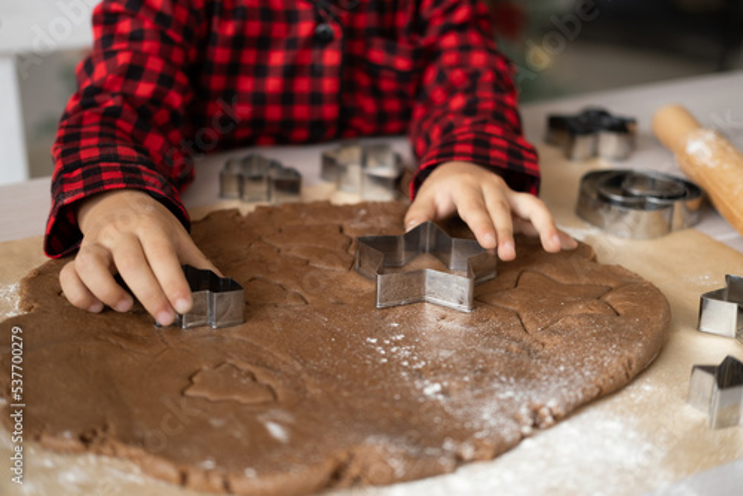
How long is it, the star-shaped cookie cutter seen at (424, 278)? 83 millimetres
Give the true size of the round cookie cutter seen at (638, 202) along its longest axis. 83 millimetres
